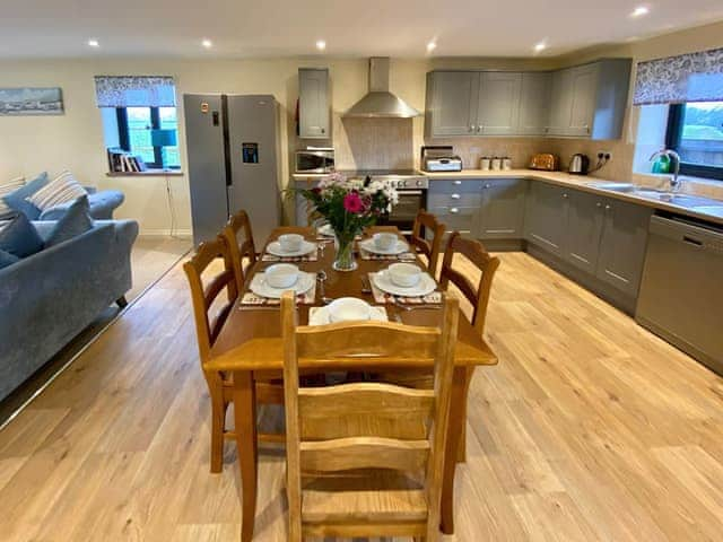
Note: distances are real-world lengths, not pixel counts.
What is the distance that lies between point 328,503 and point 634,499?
1336 mm

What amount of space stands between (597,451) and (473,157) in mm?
4373

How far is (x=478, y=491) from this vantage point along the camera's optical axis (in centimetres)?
196

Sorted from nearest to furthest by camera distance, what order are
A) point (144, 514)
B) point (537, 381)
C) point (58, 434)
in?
point (144, 514) < point (58, 434) < point (537, 381)

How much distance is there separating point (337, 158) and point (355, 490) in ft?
16.2

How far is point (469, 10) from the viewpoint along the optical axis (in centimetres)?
337

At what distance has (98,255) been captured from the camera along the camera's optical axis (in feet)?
10.8

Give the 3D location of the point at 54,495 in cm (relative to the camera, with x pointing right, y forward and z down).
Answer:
(-117, 192, 86)

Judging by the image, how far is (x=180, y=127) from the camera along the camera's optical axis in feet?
19.5

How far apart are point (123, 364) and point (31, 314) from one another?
0.60 m

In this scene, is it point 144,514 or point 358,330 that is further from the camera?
point 144,514

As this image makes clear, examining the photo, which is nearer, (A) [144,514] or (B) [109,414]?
(A) [144,514]

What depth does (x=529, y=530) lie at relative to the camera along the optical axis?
1778 mm

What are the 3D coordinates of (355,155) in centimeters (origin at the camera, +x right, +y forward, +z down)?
(-7, 587, -136)

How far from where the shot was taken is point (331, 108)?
5.70 metres

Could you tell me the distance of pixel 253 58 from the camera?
18.2 feet

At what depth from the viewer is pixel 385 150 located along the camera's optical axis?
5883 millimetres

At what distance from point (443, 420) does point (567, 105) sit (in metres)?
4.90

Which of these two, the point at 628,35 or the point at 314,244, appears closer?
the point at 314,244

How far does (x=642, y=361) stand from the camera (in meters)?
3.05

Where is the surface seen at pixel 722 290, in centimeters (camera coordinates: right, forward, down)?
(202, 281, 11)

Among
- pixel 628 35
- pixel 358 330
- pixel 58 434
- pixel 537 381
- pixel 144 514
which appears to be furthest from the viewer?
pixel 628 35

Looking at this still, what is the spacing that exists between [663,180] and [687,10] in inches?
55.3
